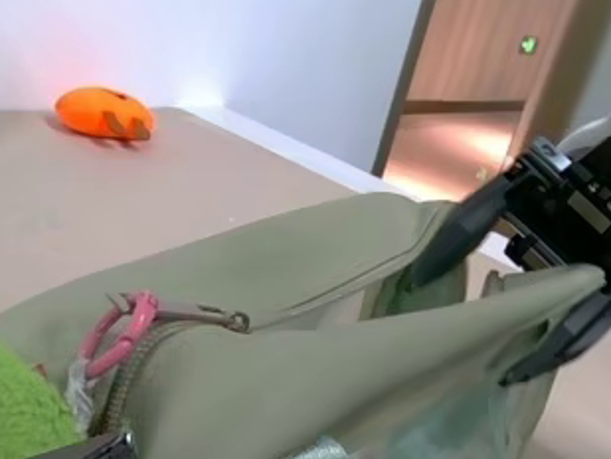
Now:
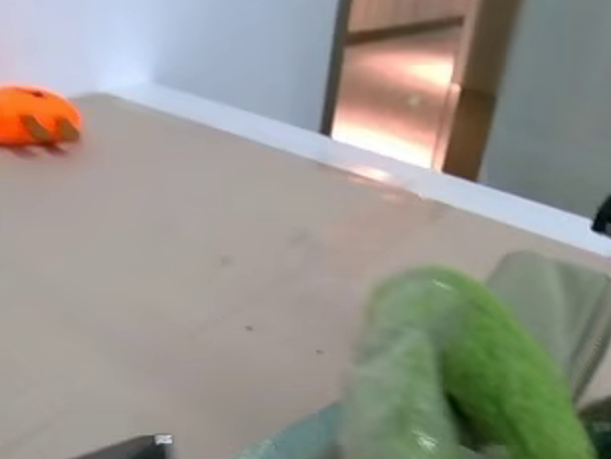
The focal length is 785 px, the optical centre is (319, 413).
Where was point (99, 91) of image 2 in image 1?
[177, 107]
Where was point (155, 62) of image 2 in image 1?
[230, 90]
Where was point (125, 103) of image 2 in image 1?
[196, 120]
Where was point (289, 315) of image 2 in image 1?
hidden
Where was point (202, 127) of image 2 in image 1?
[259, 149]
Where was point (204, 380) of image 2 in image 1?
hidden
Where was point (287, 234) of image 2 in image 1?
hidden
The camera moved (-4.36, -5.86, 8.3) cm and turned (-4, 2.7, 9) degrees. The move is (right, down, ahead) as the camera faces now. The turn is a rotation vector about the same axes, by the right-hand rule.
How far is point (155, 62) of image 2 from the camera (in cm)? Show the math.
Match in image 1: (230, 90)
Lens distortion: small
With the camera's turn undone = (230, 90) rotated by (4, -2.7, -9) degrees = (133, 43)
Shift in x = 133 - 155 = -22 px
Pixels from centre = 133 - 319 = -186 px
Depth = (focal length × move right - pixels from centre × move ahead) / shift = (785 × (-4.36) - (-186) × 8.3) / (-22) = (-3422.6 - (-1543.8)) / (-22) = -1878.8 / (-22) = 85.4 cm
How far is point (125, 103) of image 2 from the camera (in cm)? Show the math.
Match in image 1: (196, 120)
Lens distortion: small
With the camera's turn undone = (196, 120) rotated by (4, -2.7, -9) degrees = (103, 80)
Shift in y = 80 - 103 = -23 px
Pixels from centre = 80 - 413 = -333 px
Depth = (focal length × move down - pixels from centre × move ahead) / shift = (785 × (-5.86) - (-333) × 8.3) / (-23) = (-4600.1 - (-2763.9)) / (-23) = -1836.2 / (-23) = 79.8 cm
